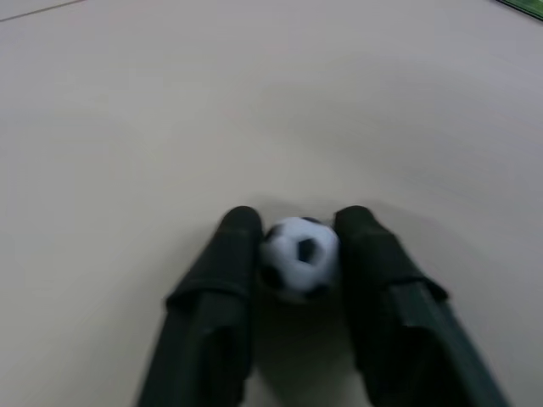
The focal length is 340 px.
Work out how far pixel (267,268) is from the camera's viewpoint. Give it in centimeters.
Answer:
8.3 cm
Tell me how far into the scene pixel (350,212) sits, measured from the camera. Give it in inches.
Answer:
3.7 in
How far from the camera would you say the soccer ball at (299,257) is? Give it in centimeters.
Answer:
8.2 cm
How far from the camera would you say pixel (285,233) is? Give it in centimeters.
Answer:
8.4 cm
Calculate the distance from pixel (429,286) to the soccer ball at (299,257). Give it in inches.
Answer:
1.2 in
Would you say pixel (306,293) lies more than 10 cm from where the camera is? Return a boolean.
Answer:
false
